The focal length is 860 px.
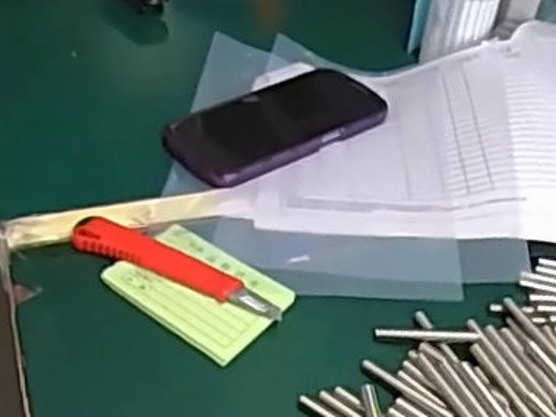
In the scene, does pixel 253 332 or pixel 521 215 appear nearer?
pixel 253 332

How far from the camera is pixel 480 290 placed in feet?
1.72

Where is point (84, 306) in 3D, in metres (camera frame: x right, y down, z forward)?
(-0.116, 0.059, 0.513)

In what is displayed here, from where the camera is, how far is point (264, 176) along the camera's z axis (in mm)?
611

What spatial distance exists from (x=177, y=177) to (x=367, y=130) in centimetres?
15.3

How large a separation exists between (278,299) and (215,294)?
0.123 feet

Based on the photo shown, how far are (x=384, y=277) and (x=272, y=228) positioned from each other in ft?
0.27

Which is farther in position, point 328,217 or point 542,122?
point 542,122

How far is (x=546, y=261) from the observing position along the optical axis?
1.857 ft

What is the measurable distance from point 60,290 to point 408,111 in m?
0.31

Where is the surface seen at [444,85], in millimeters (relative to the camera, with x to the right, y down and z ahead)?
(133, -98, 693)

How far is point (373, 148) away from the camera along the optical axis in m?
0.65

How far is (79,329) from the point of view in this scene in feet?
1.67

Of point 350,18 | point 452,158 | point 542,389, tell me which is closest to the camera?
point 542,389

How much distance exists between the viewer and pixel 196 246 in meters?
0.54

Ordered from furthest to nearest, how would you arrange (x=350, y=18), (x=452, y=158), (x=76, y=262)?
(x=350, y=18) > (x=452, y=158) > (x=76, y=262)

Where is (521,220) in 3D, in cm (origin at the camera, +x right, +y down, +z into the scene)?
(15.8, 0.8, 56.1)

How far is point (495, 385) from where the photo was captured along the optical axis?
476 mm

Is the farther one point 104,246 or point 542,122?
point 542,122

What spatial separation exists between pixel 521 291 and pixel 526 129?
5.63 inches

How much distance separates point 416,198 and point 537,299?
10.7cm

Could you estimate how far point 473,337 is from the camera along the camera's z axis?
0.49 meters

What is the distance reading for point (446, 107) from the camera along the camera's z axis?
2.207 feet
